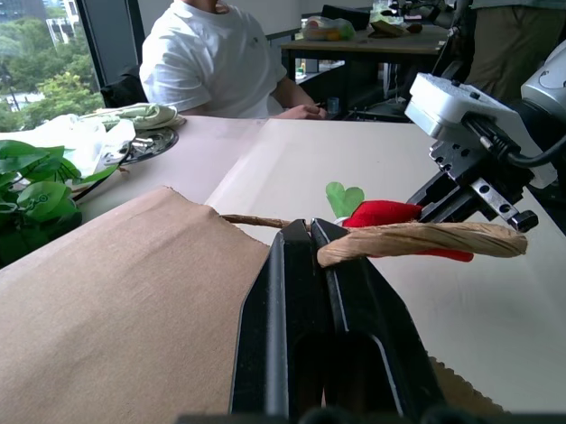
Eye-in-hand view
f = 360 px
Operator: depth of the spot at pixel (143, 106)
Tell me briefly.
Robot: Somewhere near 669 mm.
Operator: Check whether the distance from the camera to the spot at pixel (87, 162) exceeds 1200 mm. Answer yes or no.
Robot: no
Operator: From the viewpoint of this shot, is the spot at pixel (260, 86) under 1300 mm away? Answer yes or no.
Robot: yes
